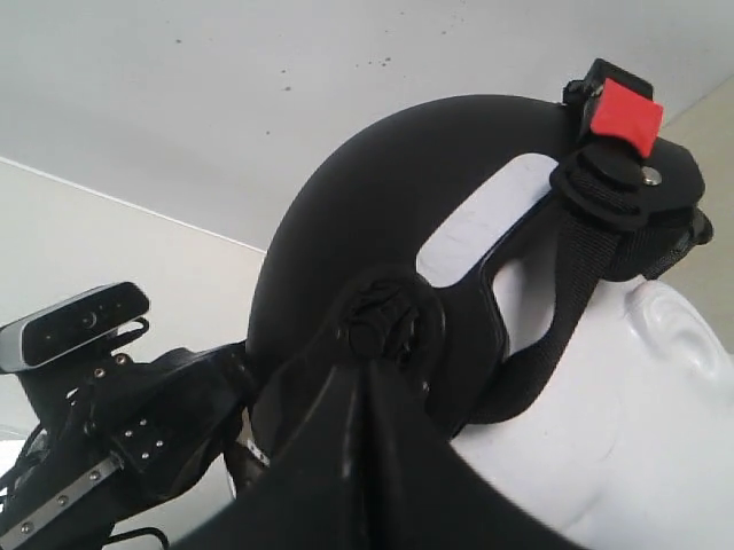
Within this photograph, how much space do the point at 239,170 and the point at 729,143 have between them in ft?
1.945

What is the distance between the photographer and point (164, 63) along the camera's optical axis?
2.195 feet

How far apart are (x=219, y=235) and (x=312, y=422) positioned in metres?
0.861

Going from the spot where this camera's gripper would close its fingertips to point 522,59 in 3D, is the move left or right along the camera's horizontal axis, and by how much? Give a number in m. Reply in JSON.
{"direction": "right", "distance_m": 0.174}

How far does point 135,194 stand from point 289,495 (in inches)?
33.67

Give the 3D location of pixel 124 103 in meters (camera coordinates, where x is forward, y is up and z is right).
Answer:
(0.721, 0.189, -0.305)

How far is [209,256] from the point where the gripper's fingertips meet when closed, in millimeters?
788

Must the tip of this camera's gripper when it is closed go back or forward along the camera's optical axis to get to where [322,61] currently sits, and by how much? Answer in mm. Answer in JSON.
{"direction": "forward", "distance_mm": 531}

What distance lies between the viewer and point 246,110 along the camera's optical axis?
71.6 centimetres

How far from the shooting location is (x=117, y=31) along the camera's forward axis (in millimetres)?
639

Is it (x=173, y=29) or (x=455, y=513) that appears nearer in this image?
(x=455, y=513)

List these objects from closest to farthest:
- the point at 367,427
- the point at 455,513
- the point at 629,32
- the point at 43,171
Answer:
the point at 455,513
the point at 367,427
the point at 629,32
the point at 43,171

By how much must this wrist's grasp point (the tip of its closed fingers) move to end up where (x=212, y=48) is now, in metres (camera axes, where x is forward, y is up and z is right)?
(0.527, 0.264, -0.173)

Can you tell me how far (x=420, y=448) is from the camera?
0.083 m

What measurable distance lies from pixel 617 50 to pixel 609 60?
13mm

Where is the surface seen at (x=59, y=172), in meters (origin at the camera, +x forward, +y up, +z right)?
(0.823, 0.116, -0.441)

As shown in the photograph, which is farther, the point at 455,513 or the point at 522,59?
the point at 522,59

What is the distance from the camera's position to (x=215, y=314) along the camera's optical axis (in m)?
0.826

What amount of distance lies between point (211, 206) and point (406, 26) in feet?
1.345

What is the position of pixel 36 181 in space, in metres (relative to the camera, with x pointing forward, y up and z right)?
(0.804, 0.101, -0.463)

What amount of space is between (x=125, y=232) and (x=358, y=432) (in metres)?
0.814

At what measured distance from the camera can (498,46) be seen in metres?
0.618

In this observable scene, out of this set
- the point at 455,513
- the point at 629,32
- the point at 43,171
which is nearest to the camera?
the point at 455,513

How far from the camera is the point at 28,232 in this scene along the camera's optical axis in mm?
767

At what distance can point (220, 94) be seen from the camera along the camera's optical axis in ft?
2.293

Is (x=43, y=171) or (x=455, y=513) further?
(x=43, y=171)

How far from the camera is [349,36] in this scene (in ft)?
2.037
